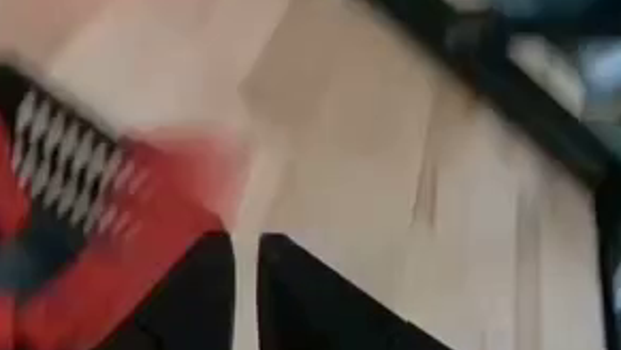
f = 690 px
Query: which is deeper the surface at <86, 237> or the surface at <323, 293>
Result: the surface at <86, 237>
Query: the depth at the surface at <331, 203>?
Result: 429 millimeters
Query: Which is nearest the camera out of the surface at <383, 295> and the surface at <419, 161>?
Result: the surface at <383, 295>
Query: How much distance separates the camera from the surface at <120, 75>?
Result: 364 millimeters
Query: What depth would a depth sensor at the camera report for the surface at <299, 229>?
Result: 398 millimeters
